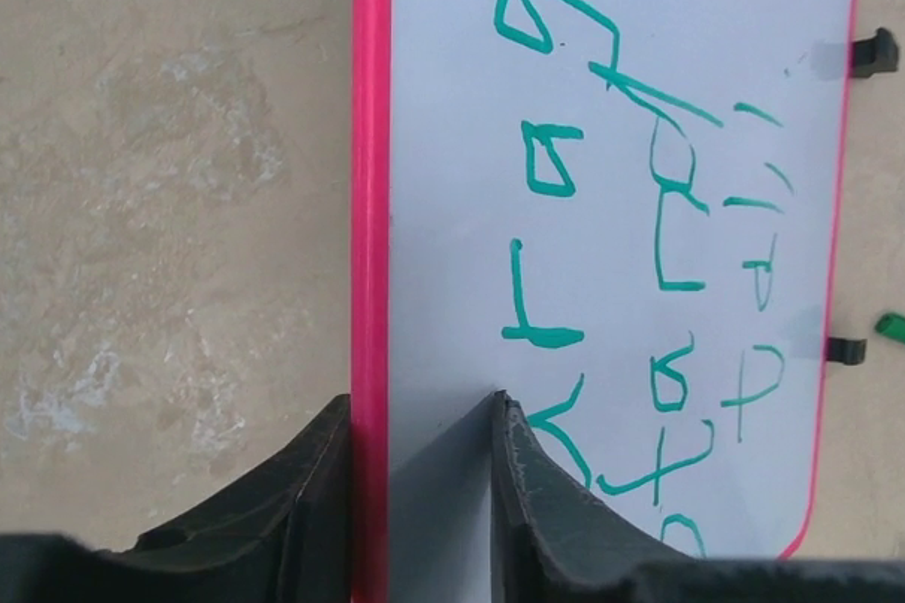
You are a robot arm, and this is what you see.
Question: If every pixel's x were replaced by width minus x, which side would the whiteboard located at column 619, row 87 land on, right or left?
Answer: Left.

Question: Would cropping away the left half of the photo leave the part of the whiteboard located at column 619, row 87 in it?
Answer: Yes.

